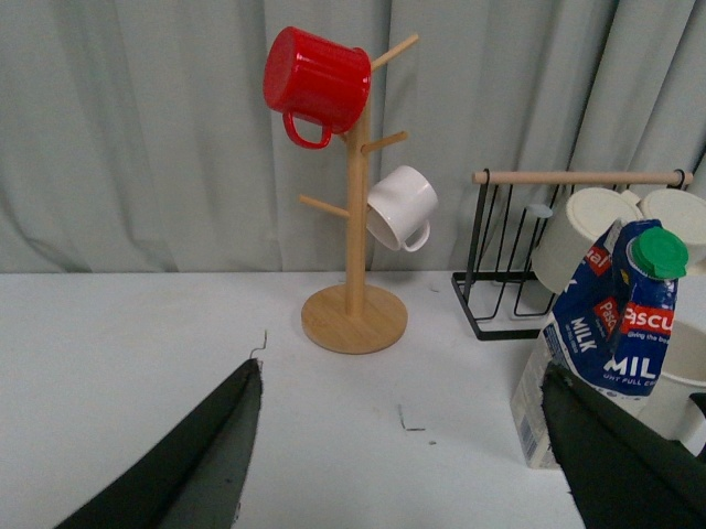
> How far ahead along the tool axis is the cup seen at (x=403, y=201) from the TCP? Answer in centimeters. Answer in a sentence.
To be level with the cup seen at (x=403, y=201), the gripper must still advance 35.4 centimeters.
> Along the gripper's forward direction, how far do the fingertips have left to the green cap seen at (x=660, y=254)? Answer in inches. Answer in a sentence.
Ignoring sideways offset, the green cap seen at (x=660, y=254) is ahead of the fingertips along the approach axis by 6.1 inches.
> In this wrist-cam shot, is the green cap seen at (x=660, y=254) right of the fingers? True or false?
True.
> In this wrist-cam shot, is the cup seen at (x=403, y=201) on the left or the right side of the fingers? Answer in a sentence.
Measured against the claw, the cup seen at (x=403, y=201) lies right.
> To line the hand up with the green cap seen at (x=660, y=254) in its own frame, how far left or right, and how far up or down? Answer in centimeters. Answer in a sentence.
The alignment correction needed for the green cap seen at (x=660, y=254) in the gripper frame is 17.7 centimeters to the right and 5.3 centimeters down.
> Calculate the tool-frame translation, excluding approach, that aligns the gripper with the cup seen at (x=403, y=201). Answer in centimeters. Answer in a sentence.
Aligning the claw with the cup seen at (x=403, y=201) in gripper coordinates takes 4.3 centimeters to the right and 9.6 centimeters down.
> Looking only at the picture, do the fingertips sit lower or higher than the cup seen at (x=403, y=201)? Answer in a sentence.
The fingertips are lower in the picture.
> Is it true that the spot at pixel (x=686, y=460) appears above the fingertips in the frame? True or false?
False.
